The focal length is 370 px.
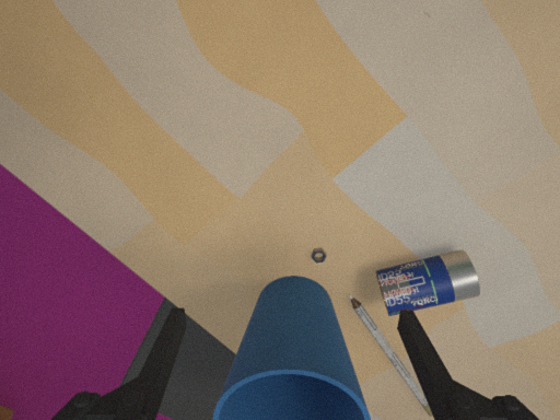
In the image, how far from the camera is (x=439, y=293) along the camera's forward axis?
24.5 cm

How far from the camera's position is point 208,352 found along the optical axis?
0.319m

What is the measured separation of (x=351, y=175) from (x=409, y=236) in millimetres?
63

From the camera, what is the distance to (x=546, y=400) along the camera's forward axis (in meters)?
0.320

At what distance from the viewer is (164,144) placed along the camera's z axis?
24.9cm

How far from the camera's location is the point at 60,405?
4.256ft

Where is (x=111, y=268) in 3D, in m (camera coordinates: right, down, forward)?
(-0.484, 0.168, 1.063)

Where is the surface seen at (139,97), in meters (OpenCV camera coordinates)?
(-0.090, -0.072, 0.238)

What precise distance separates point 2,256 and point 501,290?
124.7 cm

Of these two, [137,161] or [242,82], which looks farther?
[137,161]

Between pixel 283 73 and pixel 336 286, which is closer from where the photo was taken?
pixel 283 73

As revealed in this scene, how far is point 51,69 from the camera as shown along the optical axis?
0.234 m

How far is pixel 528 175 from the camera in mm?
244

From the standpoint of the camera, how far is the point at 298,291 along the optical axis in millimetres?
260

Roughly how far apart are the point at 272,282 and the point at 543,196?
196 mm

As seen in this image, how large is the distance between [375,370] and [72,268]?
3.331 feet

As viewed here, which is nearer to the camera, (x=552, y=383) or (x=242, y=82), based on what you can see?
(x=242, y=82)
